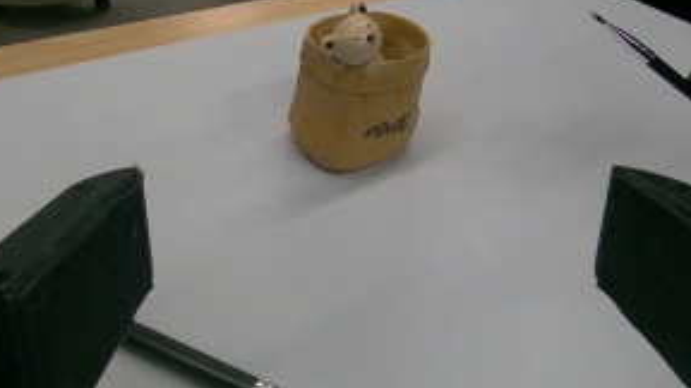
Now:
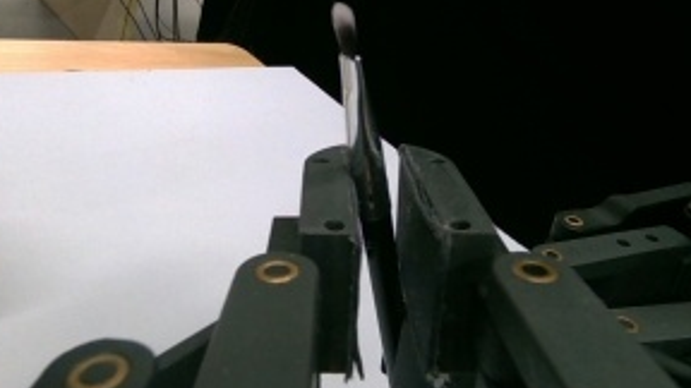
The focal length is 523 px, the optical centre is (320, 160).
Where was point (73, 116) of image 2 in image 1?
hidden
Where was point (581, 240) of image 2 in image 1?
moved
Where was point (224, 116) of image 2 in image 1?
[520, 14]
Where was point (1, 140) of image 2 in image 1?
hidden
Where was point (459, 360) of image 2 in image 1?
on the gripper
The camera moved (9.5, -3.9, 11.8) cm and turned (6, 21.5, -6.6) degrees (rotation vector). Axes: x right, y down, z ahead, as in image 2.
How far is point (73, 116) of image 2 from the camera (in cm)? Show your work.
Same point in image 1: hidden, so can't triangulate
Depth ≈ 39.3 cm
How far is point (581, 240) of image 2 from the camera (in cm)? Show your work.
Same point in image 1: it moved, so can't triangulate
Depth ≈ 14.1 cm
